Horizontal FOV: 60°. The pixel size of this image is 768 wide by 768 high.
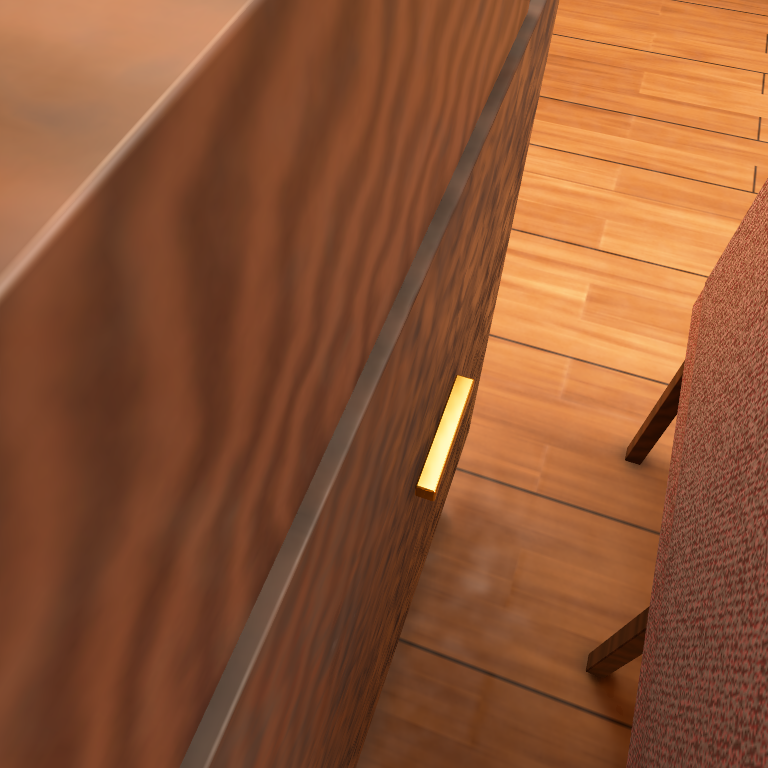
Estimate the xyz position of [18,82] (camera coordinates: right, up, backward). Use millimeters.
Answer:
(-62, 51, -112)

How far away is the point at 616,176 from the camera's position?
1707 millimetres

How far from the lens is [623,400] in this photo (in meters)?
1.34

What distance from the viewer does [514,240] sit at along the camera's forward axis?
5.199 ft

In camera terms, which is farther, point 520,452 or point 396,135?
point 520,452

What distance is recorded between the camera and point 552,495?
1.23m

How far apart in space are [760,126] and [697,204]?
0.40m

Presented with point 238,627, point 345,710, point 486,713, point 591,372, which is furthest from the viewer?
point 591,372

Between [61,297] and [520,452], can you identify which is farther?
[520,452]

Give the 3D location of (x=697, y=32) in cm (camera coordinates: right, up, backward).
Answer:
(98.2, 110.1, -206.9)

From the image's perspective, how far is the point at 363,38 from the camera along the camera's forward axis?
0.18 metres

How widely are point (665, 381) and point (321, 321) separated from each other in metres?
1.29

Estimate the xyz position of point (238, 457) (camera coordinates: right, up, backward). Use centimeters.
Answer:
(-4.1, -2.1, -18.4)

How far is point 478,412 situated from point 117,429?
48.34 inches

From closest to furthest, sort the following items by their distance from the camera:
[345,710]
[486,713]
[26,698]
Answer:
[26,698]
[345,710]
[486,713]

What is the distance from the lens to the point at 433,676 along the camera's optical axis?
3.479 ft

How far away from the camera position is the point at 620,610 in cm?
111.4

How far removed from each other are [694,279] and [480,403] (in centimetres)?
61.3

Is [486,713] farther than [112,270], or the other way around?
[486,713]

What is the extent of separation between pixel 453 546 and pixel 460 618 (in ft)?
0.41

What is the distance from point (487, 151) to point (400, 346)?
0.532 feet

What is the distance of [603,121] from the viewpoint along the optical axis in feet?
6.00

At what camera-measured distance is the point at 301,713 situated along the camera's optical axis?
1.153 ft
